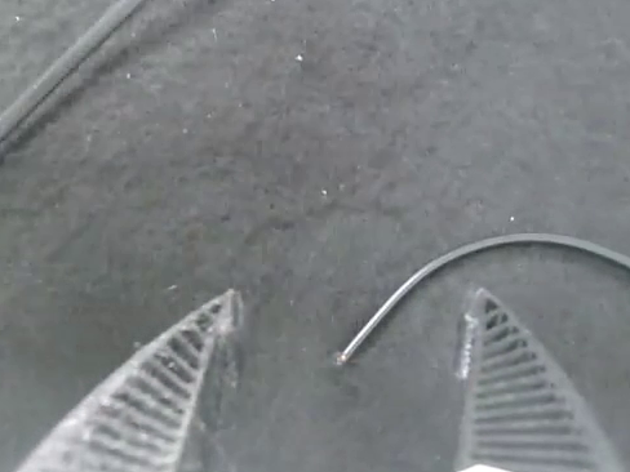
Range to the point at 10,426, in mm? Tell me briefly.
From the lens, the point at 10,426 is about 160 mm away.
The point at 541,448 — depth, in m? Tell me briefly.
In camera coordinates, the point at 541,448 has a depth of 0.089 m.
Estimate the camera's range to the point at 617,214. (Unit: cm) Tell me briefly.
The z-distance from the camera to the point at 617,214 is 18.6 cm.
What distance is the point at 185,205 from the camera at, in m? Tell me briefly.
From where the picture was taken, the point at 185,205 is about 0.176 m away.
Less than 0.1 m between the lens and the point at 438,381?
No
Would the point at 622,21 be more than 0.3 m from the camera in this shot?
No
